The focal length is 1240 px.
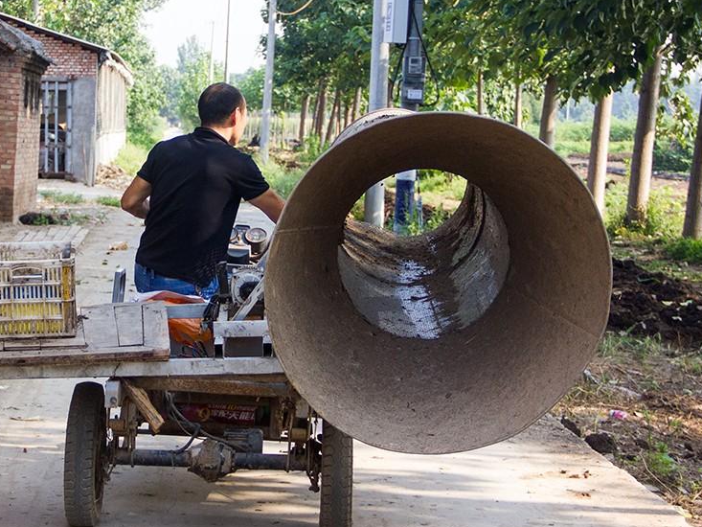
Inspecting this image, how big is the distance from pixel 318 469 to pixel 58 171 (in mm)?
27645

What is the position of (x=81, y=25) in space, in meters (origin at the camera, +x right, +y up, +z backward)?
(-10.35, 9.15, -47.26)

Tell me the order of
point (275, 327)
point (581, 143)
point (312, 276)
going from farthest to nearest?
point (581, 143) > point (312, 276) > point (275, 327)

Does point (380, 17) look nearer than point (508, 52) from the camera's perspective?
Yes

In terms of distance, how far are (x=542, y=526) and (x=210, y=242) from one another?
6.85 feet

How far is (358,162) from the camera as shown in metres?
5.41

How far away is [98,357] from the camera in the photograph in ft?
16.0

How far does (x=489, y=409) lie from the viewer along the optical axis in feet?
16.0

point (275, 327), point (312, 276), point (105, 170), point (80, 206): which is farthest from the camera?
point (105, 170)

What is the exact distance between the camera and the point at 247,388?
5.21 m

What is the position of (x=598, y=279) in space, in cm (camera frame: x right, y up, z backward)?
(93, -6, -471)

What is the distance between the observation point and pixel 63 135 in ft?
105

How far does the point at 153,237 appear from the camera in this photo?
601 centimetres

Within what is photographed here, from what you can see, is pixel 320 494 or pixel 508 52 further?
pixel 508 52

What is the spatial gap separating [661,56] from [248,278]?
16177mm

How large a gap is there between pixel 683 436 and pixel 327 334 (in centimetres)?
364

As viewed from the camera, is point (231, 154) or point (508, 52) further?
point (508, 52)

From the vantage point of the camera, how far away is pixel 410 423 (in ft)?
15.7

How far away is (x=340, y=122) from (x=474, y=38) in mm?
38252

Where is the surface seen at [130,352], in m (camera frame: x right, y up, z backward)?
(-0.88, -0.35, -4.92)

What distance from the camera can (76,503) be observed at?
5.26m

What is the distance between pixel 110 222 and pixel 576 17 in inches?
411

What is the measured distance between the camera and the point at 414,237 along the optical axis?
8.83 m
